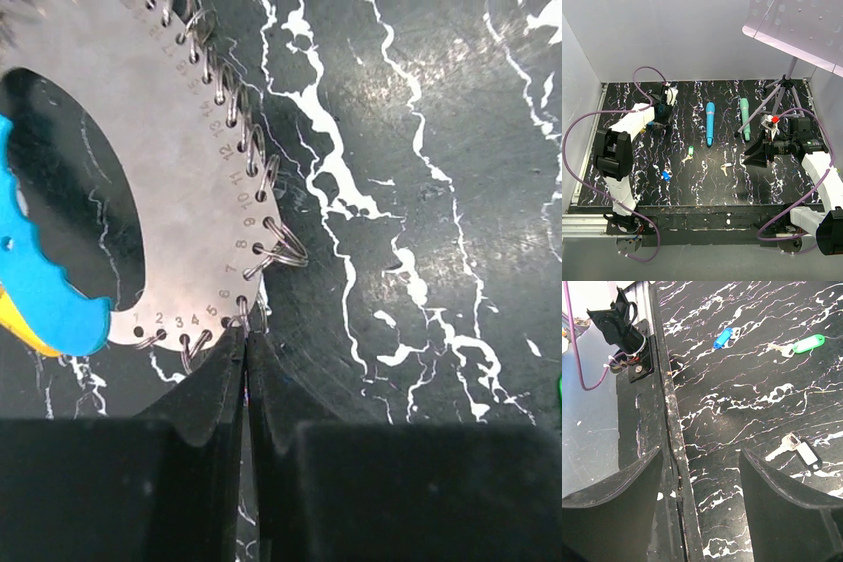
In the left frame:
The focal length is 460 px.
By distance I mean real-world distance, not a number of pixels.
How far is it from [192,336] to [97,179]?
9.4 centimetres

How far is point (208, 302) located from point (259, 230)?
3.3cm

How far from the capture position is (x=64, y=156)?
0.21 m

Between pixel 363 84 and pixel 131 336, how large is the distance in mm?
140

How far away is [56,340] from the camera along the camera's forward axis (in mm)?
191

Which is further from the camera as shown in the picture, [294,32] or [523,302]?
[523,302]

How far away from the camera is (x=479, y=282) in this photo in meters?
0.21

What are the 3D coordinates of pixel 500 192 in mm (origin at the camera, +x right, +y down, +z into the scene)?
(92, -37, 198)

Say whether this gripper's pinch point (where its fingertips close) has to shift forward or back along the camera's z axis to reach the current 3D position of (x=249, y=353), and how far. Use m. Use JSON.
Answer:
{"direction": "back", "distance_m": 0.030}

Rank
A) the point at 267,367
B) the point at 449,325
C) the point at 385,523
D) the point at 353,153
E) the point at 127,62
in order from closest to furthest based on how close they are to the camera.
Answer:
the point at 385,523, the point at 267,367, the point at 127,62, the point at 353,153, the point at 449,325

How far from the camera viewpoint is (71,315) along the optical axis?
186mm

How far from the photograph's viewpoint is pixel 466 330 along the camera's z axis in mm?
219

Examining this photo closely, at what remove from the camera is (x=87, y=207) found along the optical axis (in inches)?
8.40

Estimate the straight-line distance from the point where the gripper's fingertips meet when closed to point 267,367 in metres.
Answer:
0.04

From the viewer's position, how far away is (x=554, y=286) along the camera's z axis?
20.9cm

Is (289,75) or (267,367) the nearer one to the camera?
(267,367)

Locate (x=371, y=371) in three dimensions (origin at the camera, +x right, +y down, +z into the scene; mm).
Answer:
(45, 45, 229)

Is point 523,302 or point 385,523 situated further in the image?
point 523,302

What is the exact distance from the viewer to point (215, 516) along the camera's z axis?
5.9cm

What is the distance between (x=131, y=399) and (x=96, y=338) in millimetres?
78

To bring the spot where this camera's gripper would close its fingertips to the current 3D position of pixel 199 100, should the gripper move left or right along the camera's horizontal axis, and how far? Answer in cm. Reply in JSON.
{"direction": "left", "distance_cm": 1.9}

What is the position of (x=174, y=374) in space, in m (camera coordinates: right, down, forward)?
(-0.057, 0.049, 0.238)

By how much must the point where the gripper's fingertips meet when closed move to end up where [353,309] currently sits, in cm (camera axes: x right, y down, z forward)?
(4.5, -0.6, 7.1)

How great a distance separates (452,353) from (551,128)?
0.343 feet

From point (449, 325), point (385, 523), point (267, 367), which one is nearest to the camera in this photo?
point (385, 523)

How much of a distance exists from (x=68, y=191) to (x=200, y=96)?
8.8 centimetres

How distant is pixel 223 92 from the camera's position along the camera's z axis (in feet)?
0.54
